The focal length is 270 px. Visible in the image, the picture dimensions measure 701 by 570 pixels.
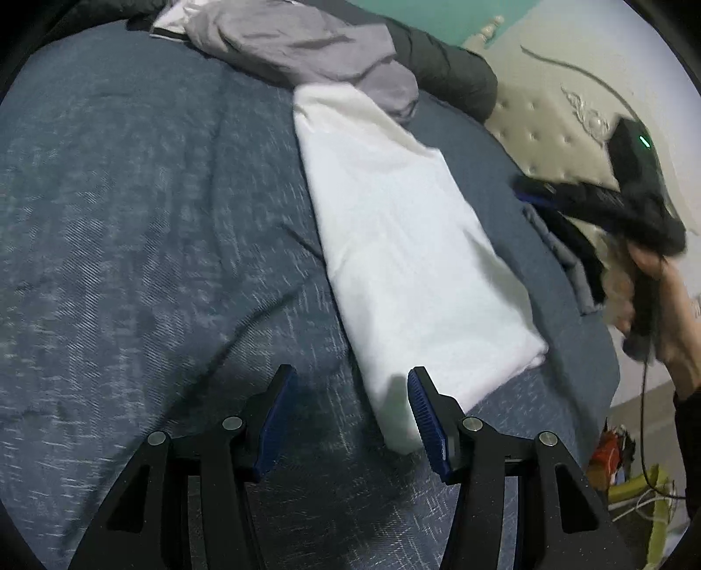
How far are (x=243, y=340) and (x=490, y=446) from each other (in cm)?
11.8

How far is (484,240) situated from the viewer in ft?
0.977

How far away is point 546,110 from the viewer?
1.932 ft

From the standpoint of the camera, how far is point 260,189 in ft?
0.549

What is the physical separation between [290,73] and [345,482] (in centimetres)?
39.3

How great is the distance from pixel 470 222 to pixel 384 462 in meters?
0.282

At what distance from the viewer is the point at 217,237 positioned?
0.137m

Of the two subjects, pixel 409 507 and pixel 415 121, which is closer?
pixel 409 507

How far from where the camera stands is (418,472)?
0.441 feet

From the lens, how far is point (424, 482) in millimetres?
132

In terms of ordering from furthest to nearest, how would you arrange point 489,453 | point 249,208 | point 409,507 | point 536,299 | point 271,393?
point 536,299 > point 249,208 > point 409,507 > point 271,393 > point 489,453

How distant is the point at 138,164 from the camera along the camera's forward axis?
4.68 inches

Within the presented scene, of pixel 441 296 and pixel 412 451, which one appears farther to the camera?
pixel 441 296

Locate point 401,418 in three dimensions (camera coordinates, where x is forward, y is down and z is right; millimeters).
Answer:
(131, 66, 26)

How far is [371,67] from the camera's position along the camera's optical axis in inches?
12.49

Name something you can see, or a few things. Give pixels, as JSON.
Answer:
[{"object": "headboard", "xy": [548, 97]}]

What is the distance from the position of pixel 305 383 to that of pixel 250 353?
0.033 meters

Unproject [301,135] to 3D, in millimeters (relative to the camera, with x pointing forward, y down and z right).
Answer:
(210, -145, -46)
